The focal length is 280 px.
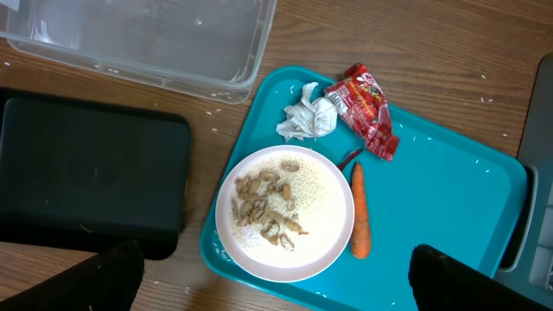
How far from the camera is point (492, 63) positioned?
1.327 feet

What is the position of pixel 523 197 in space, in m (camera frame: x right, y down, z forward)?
(0.348, 0.058, 0.394)

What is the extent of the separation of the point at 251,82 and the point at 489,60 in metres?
0.362

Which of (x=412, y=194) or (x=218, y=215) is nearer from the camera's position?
(x=218, y=215)

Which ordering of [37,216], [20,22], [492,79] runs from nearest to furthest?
[20,22] → [37,216] → [492,79]

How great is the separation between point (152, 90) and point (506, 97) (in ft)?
1.661

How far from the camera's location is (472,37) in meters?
0.401

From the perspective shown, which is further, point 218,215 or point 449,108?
point 449,108

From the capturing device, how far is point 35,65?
366 mm

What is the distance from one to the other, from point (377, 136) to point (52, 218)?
1.479 feet

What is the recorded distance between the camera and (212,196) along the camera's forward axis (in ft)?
1.279

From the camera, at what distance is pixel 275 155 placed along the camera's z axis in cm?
37.7

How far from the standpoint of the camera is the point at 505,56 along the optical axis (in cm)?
40.5

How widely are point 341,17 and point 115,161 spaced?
36.8cm

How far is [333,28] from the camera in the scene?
0.389 metres

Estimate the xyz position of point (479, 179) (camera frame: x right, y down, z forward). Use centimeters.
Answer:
(29.6, 3.4, 40.8)

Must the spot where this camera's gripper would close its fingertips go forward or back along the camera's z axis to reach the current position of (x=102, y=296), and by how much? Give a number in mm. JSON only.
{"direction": "back", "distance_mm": 20}

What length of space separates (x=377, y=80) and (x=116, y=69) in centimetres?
35.7

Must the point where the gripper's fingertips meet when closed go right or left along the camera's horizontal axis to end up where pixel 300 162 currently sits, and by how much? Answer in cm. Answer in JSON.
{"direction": "right", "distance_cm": 3.2}

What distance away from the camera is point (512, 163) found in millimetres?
397

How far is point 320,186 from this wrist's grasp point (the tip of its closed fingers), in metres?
0.295

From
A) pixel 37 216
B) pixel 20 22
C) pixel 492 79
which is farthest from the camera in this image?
pixel 492 79

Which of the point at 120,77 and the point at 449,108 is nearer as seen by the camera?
the point at 120,77

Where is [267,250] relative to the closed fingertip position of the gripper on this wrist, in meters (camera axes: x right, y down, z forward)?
(-0.013, 0.097, 0.295)

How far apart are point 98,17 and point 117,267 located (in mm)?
406

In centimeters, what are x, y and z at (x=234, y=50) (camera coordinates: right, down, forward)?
(-5.8, -14.3, 37.9)

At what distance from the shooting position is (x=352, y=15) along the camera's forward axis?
0.389 m
